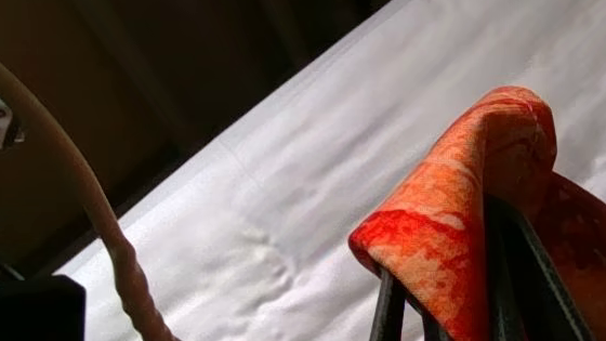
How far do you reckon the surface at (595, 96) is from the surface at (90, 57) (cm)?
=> Approx. 128.3 centimeters
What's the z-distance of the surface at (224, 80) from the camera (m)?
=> Approx. 1.844 meters
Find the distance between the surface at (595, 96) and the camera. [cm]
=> Approx. 65.7 centimeters
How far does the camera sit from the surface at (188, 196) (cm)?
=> Approx. 74.4 centimeters
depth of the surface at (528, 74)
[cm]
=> Approx. 70.6 centimeters
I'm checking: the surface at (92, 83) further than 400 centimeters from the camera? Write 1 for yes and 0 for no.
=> 0
